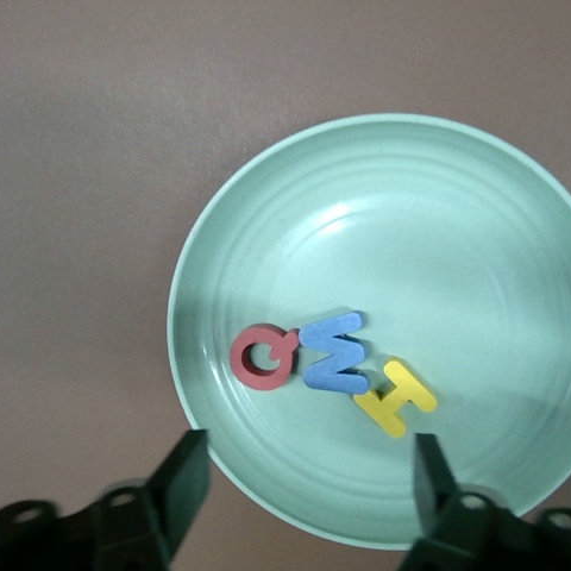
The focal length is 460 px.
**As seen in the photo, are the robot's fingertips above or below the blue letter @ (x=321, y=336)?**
Below.

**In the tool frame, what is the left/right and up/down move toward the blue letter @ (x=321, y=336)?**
Right by 0.1 centimeters; up by 3.6 centimeters.

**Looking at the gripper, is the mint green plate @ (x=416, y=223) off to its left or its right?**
Right.

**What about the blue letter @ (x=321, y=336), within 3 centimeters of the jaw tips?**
No.

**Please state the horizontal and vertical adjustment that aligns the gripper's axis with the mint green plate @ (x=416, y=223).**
Right by 4.6 centimeters; up by 8.9 centimeters.

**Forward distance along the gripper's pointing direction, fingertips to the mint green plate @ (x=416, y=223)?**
5.7 centimeters.

